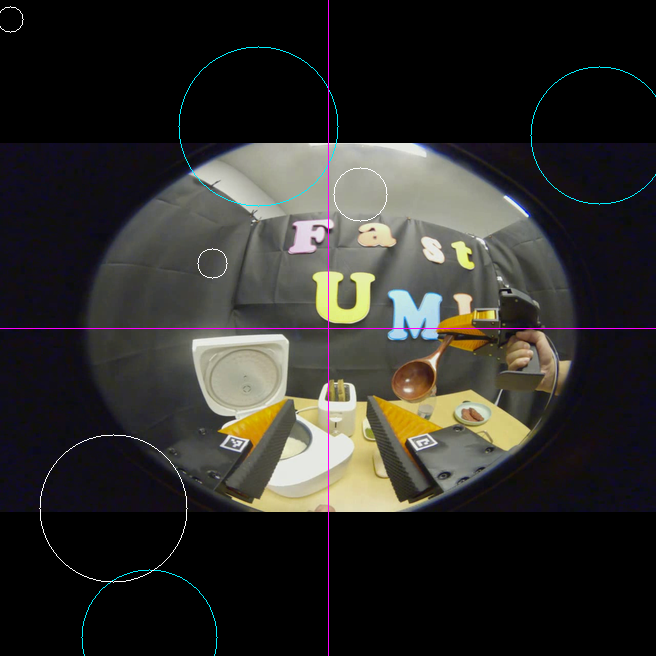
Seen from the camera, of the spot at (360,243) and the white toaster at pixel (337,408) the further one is the spot at (360,243).
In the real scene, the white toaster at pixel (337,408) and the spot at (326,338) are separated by 488 mm, point to point.
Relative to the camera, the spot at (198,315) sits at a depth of 649 mm.
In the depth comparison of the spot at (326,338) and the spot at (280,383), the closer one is the spot at (280,383).
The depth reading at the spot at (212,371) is 293 mm.
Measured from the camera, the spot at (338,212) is 895 mm away.
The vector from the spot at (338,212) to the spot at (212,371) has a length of 1274 mm.
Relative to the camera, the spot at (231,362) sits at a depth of 328 mm.
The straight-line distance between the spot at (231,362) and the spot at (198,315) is 578 mm.
